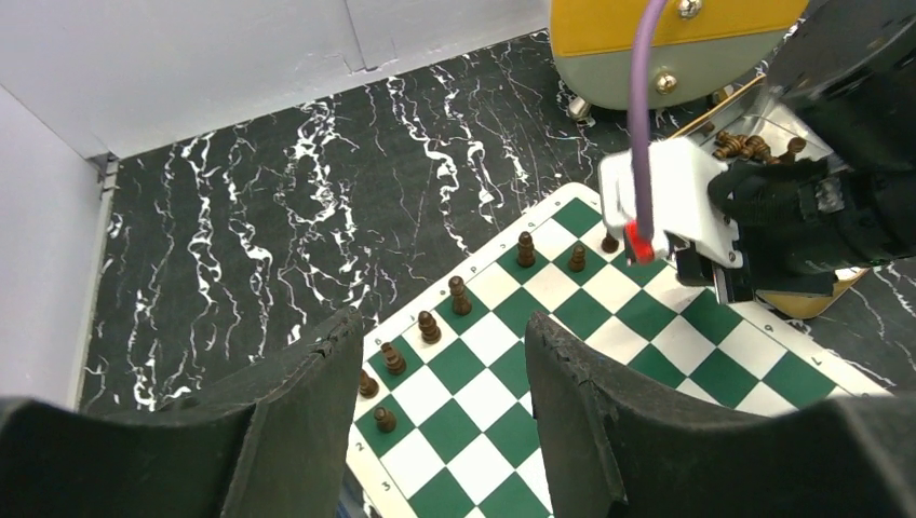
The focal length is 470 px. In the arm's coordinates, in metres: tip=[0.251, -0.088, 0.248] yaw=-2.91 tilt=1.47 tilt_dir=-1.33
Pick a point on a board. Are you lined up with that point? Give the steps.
Board: at (456, 464)
Going straight down, the gripper lands at: (482, 463)
Error right in the picture ≈ -0.019 m
Error up in the picture ≈ 0.000 m
Picture right, in the arm's axes = (cos(yaw), sin(yaw)) = (cos(-2.91), sin(-2.91)) = (-0.973, -0.230)
Picture up, in the arm's axes = (-sin(yaw), cos(yaw)) = (0.230, -0.973)
Move = error right × picture right + error up × picture up = -0.019 × (-0.973, -0.230) + 0.000 × (0.230, -0.973) = (0.018, 0.004) m
New position = tip + move = (0.251, -0.088) + (0.018, 0.004) = (0.269, -0.084) m
Distance to move = √(0.018² + 0.004²) = 0.018 m
Lined up (within 0.02 m)? 0.018 < 0.02, so yes
